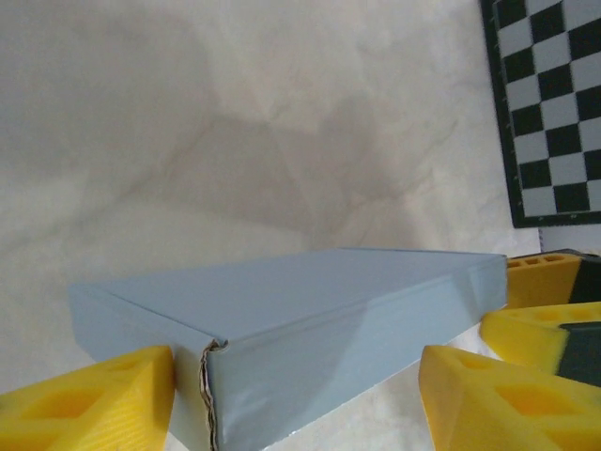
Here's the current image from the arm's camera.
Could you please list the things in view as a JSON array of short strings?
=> ["grey-blue box", "checkerboard panel", "yellow gripper fingers", "yellow and black parts at the right edge", "pale marbled surface"]
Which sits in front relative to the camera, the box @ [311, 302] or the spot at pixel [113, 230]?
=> Between the spot at pixel [113, 230] and the box @ [311, 302], the nearer to the camera turns out to be the box @ [311, 302].
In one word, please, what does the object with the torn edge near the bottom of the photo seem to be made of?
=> Cardboard
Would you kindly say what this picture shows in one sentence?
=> A grey-blue box with a worn corner edge lies on a pale marbled surface near yellow gripper fingers, with part of a checkerboard panel at the upper right.
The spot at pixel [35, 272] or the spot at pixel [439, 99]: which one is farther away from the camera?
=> Looking at the spot at pixel [35, 272] and the spot at pixel [439, 99], the one further back is the spot at pixel [439, 99].
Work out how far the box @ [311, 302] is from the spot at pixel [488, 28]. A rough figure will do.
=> Going straight from the box @ [311, 302] to the spot at pixel [488, 28] covers 24 inches.
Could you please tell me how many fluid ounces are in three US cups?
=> There are 24 US fluid ounces in three US cups.
